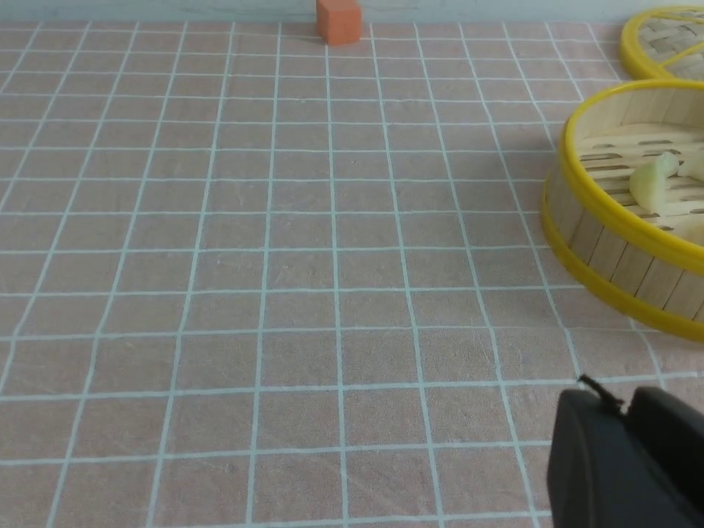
Question: Work out how far point (653, 443) is from the camera's viewpoint. [inches] No need to be exact. Format: JSON
Answer: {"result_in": 4}

Question: Work out how far point (74, 355) is from the camera's viewpoint. [inches] No need to be exact. Format: JSON
Answer: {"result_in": 16}

Question: Work out how far point (452, 202) is from the camera's viewpoint. [inches] No need to be exact. Format: JSON
Answer: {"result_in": 20}

Question: Work out how far point (307, 159) is from the camera's viewpoint. [inches] No need to be exact. Format: JSON
Answer: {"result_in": 21}

Question: Work out how far point (571, 198) is from the camera's viewpoint. [inches] No need to be exact. Format: JSON
Answer: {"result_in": 17}

Question: Work out how far point (386, 238) is from the camera's viewpoint. [inches] No need to be exact. Format: JSON
Answer: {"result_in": 19}

Question: what depth is point (314, 108) at
[inches] No need to be exact. Format: JSON
Answer: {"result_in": 24}

Question: How far from point (307, 159) is point (653, 443)? [inches] No need to be exact. Format: JSON
Answer: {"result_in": 18}

